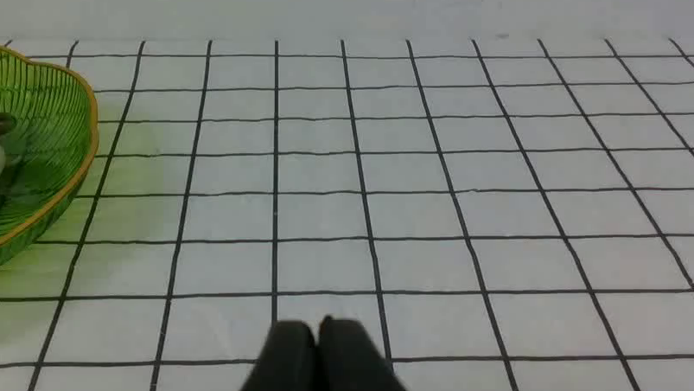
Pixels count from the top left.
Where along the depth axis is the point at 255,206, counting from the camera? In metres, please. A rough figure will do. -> The point at 255,206 sits about 0.43 metres away.
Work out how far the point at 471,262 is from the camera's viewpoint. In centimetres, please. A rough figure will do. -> Estimated at 40 centimetres.
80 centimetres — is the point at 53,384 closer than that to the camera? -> yes
